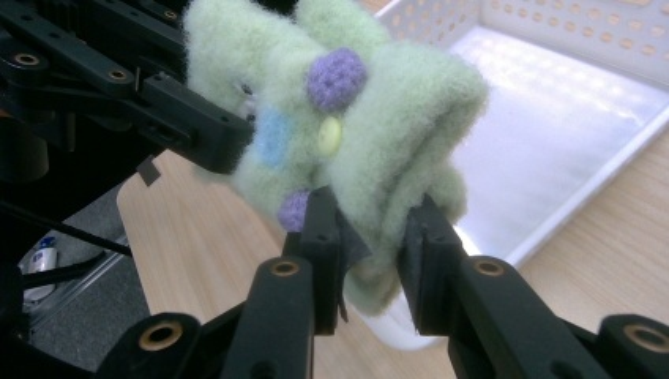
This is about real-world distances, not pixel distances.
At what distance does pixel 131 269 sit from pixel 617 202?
1.390 metres

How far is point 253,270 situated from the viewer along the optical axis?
29.8 cm

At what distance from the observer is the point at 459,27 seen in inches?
13.62

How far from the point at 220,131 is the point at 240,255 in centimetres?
21.2

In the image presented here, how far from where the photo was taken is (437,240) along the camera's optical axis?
0.240ft

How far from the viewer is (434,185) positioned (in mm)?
92

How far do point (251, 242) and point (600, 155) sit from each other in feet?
0.942

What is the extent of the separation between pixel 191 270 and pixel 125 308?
1060 mm

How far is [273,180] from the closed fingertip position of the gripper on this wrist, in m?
0.034

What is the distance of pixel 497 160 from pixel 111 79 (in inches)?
10.29

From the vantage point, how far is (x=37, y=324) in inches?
49.29

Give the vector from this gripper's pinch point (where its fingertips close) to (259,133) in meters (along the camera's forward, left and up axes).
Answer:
(0.011, 0.035, 0.027)

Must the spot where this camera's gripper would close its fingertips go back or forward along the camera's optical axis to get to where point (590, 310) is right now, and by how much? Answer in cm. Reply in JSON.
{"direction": "forward", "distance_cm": 9.1}

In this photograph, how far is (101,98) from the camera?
11.0 cm

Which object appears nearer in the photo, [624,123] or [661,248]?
[661,248]

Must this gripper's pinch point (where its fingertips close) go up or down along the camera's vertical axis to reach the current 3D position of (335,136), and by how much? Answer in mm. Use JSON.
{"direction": "up", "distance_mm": 21}

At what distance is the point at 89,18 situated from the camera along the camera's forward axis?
14.2 centimetres

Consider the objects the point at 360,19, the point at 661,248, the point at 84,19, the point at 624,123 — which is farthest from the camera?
the point at 624,123

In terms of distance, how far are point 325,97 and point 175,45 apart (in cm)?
9.0

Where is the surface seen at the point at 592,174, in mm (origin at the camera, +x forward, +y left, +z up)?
(243, -185, 11)

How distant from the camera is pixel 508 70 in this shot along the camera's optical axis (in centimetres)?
31.4

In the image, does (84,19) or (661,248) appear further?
(661,248)

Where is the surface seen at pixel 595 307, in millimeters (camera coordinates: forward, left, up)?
(204, -157, -71)

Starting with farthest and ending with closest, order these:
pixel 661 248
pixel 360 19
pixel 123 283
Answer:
pixel 123 283
pixel 661 248
pixel 360 19

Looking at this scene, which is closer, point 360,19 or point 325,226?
point 325,226

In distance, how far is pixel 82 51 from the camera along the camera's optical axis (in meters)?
0.111

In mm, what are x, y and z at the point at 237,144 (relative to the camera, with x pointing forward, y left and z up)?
(125, 35, 16)
